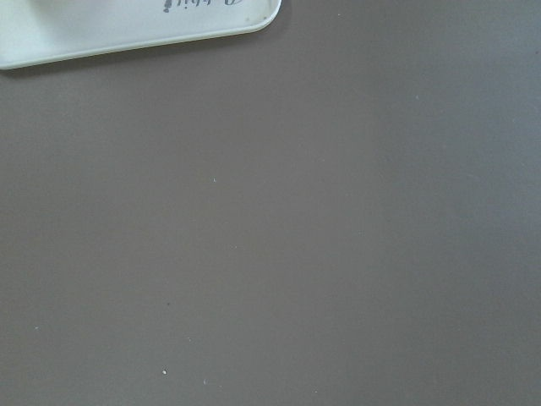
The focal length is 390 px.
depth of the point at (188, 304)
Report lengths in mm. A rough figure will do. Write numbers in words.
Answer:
three hundred sixty-three millimetres
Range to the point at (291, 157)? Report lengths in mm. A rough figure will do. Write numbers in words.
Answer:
three hundred seventy-six millimetres
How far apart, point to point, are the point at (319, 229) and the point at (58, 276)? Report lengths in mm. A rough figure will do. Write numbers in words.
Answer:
two hundred forty-eight millimetres
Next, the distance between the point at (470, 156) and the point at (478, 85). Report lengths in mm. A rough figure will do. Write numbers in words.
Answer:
seventy-one millimetres
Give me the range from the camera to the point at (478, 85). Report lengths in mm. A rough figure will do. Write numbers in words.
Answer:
three hundred eighty millimetres
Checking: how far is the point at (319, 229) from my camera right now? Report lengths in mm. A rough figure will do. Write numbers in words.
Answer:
three hundred sixty-nine millimetres
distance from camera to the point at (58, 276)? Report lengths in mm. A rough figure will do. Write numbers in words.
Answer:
three hundred sixty-seven millimetres
